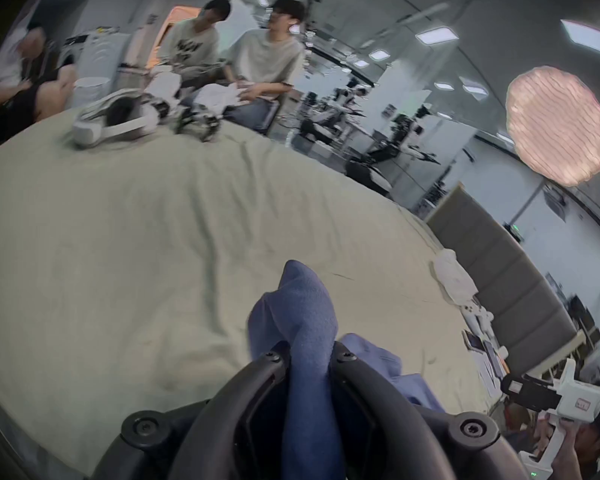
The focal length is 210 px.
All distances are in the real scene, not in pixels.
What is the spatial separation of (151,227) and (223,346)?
214mm

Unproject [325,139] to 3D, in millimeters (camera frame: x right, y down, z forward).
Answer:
(453, -1876, 3676)

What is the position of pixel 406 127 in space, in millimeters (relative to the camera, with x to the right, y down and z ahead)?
(1333, -1466, 2269)

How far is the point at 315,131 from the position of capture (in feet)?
11.88

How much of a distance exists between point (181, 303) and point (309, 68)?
751.7 cm

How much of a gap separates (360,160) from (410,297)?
261.5 cm

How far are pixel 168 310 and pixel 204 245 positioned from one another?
12.5cm

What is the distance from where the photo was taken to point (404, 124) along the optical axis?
229.5cm

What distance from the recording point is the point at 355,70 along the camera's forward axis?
5.28 m

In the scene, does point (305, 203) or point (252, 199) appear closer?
point (252, 199)

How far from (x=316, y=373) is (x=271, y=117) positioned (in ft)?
4.77

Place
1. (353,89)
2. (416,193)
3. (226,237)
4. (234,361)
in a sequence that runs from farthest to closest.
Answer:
(353,89) → (416,193) → (226,237) → (234,361)

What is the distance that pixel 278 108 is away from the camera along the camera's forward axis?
4.093 ft

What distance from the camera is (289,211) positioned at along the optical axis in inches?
20.30

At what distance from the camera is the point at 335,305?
0.35 m

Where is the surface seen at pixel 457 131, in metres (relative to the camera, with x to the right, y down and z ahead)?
(2.265, -1.637, 2.294)

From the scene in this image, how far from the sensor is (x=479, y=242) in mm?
869

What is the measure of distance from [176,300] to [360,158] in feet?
9.65

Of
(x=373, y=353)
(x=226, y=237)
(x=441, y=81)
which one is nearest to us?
(x=373, y=353)

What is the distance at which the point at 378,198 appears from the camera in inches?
42.65

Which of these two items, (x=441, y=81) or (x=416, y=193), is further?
(x=441, y=81)

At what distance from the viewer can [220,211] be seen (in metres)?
0.39

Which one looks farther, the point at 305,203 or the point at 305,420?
the point at 305,203
